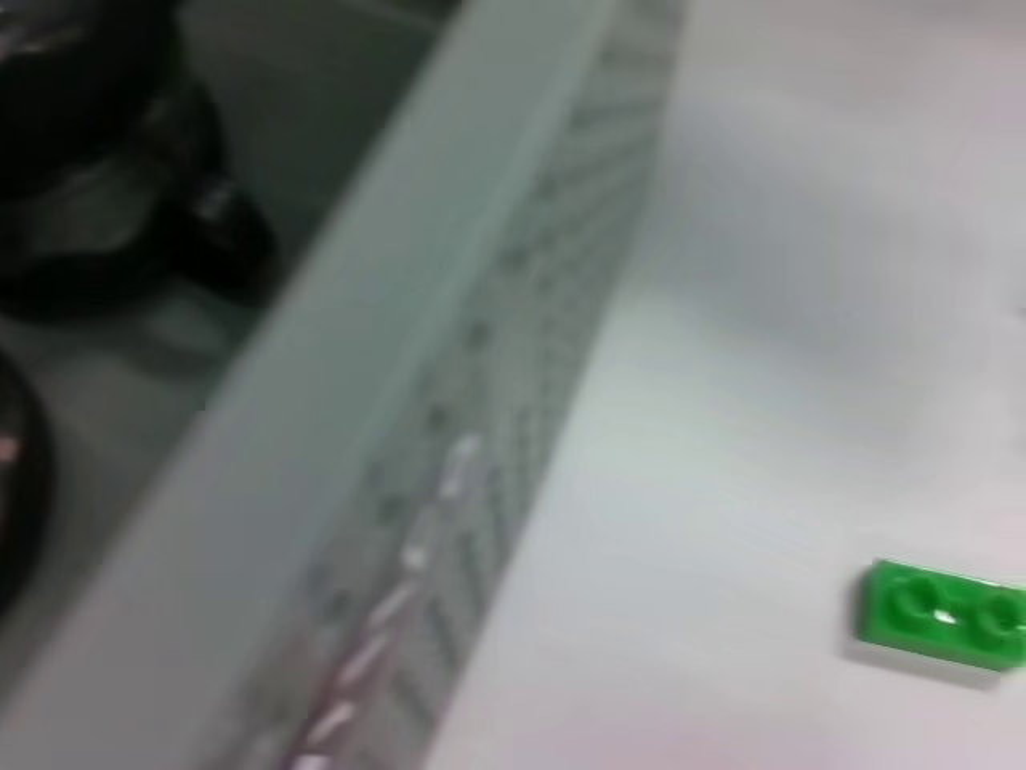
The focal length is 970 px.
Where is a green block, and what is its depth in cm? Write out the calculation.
Pixel: (932, 613)
Opposite edges: (937, 657), (954, 576)
Span in pixels = sqrt((954 - 937)**2 + (657 - 576)**2) = 83 px
Real span ~ 1.6 cm
Distance = focal length * real span / span in pixels = 970 * 1.6 / 83 = 18.7 cm
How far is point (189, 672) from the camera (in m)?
0.053
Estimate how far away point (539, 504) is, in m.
0.219
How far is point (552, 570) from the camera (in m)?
0.213
